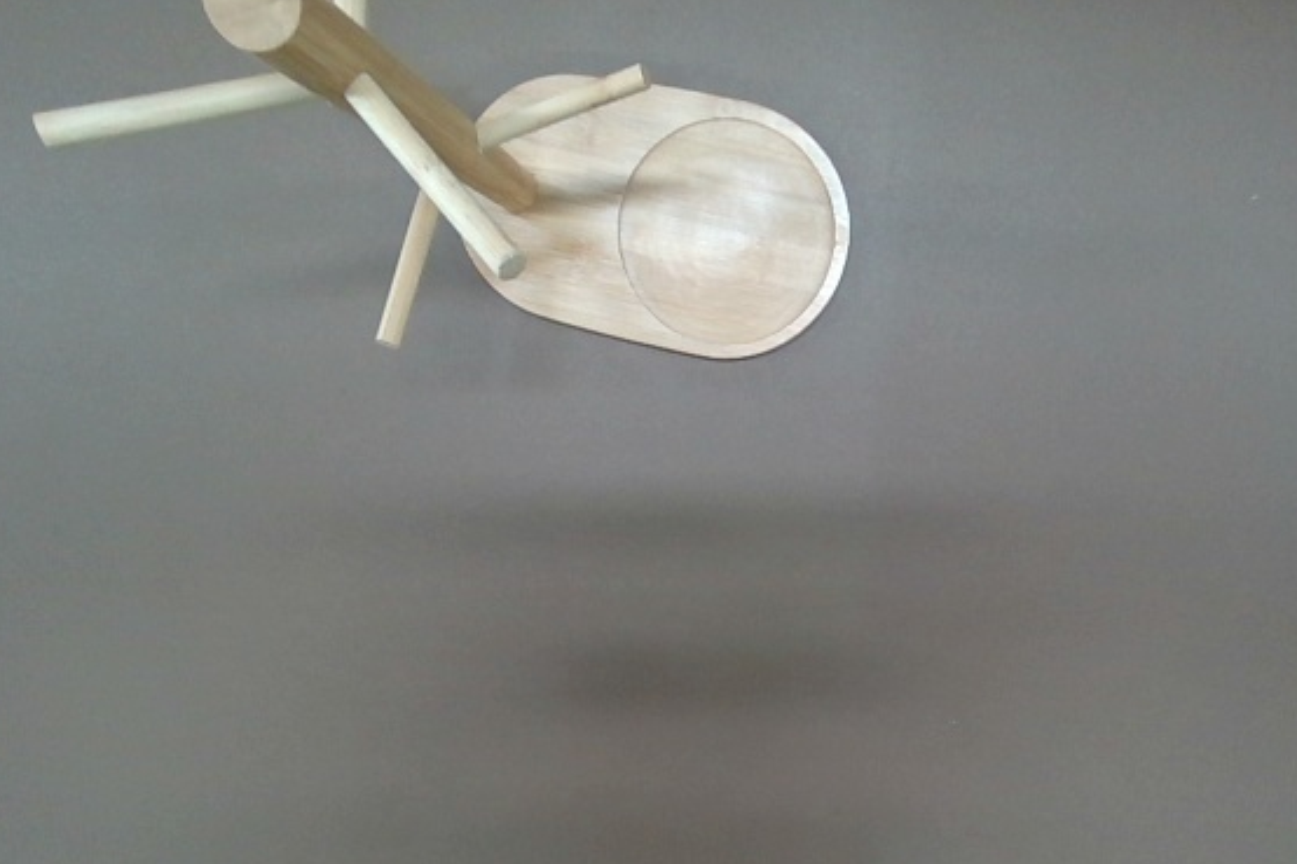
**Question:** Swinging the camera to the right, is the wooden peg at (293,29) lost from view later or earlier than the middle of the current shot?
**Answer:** earlier

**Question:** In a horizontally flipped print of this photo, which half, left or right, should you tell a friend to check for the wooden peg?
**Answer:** right

